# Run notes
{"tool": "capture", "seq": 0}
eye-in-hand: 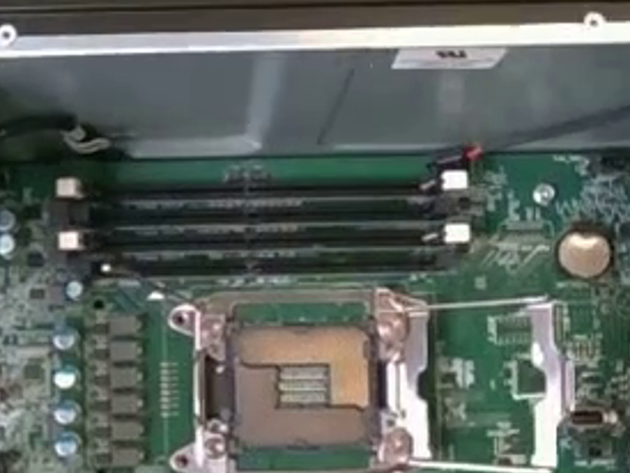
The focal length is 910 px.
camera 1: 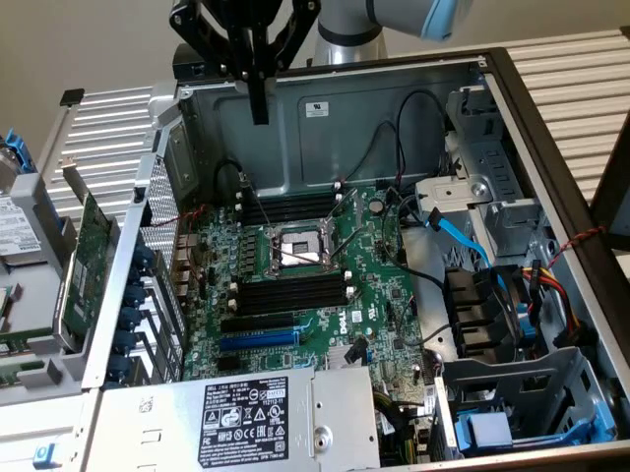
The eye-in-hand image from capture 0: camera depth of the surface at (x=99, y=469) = 34 centimetres
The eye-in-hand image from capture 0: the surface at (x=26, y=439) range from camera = 34 centimetres
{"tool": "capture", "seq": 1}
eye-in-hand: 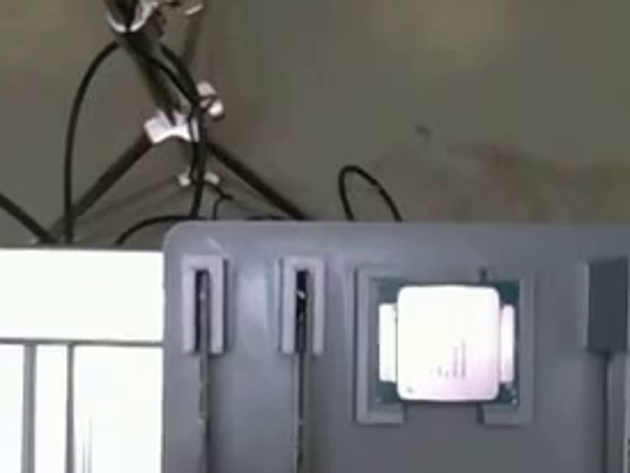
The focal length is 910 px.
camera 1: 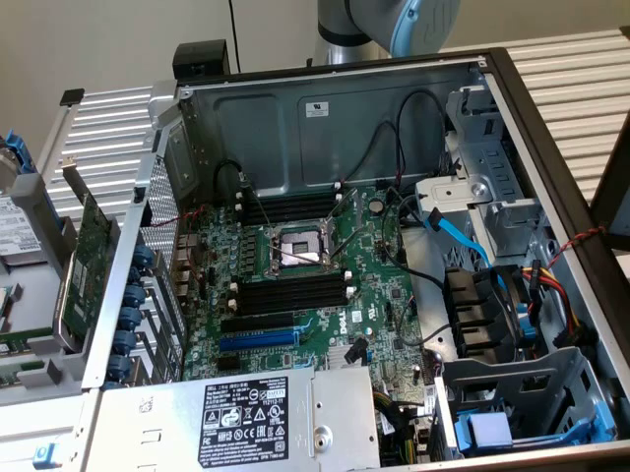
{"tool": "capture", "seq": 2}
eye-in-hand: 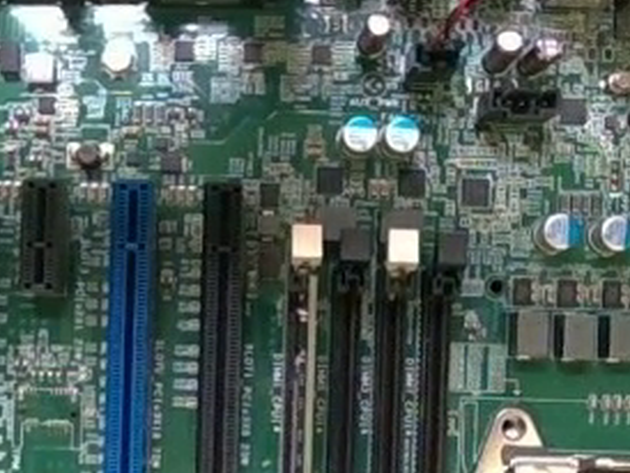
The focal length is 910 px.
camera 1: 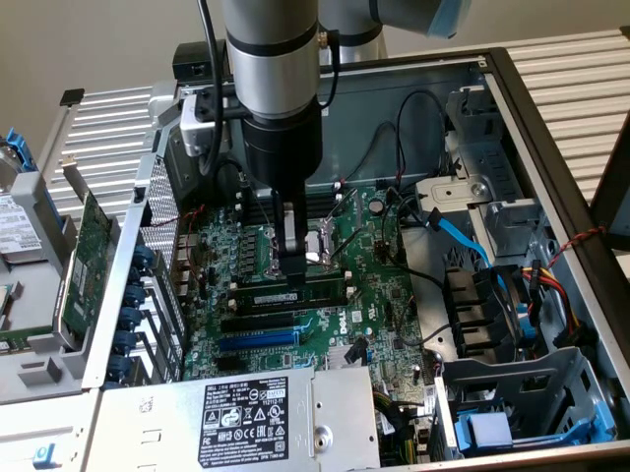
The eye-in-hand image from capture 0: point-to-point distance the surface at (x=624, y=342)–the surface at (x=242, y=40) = 23 centimetres
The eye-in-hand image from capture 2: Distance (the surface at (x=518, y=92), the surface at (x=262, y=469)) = 10 centimetres
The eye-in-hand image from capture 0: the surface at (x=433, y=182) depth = 36 centimetres
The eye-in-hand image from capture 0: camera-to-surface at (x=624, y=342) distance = 37 centimetres
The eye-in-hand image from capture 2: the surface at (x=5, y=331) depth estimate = 20 centimetres
